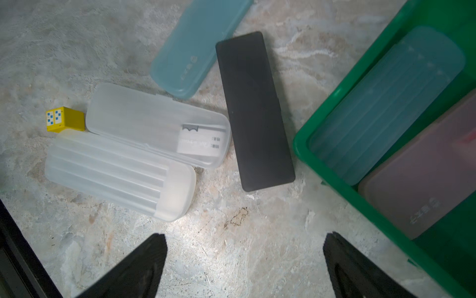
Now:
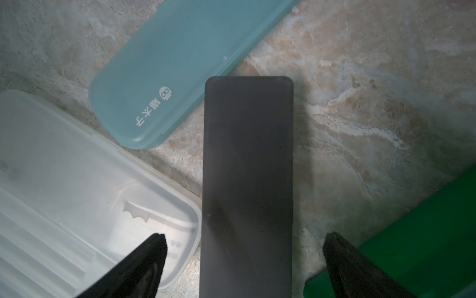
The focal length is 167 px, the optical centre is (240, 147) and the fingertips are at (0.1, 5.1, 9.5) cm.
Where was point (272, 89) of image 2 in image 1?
[251, 38]
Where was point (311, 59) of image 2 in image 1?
[271, 24]
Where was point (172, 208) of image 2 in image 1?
[210, 120]
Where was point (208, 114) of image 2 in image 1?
[220, 61]
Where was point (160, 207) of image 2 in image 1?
[203, 121]
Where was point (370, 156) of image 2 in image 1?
[317, 66]
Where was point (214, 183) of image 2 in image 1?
[232, 95]
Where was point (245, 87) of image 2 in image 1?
[237, 42]
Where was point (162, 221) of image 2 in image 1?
[206, 128]
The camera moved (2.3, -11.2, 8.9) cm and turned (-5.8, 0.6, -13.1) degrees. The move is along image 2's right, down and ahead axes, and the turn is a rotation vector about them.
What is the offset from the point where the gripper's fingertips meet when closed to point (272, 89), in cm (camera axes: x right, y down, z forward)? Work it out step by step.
Match in image 1: (251, 38)
Lens distortion: small, but non-square pixels can throw off triangulation
Estimated depth ≈ 11.9 cm
Right of the camera ≈ 2.2 cm
Down from the camera ≈ -3.8 cm
Offset = (right, down, depth) - fingertips = (2.2, -3.8, 11.9) - (0.1, 5.1, 9.5) = (2.1, -8.9, 2.4) cm
Between the fingers? no
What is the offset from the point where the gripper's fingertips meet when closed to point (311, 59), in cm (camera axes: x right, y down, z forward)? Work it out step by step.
Match in image 1: (271, 24)
Lens distortion: small, but non-square pixels can throw off triangulation
Estimated depth ≈ 14.4 cm
Right of the camera ≈ 6.1 cm
Down from the camera ≈ -7.0 cm
Offset = (right, down, depth) - fingertips = (6.1, -7.0, 14.4) - (0.1, 5.1, 9.5) = (6.0, -12.1, 4.9) cm
Between the fingers? no
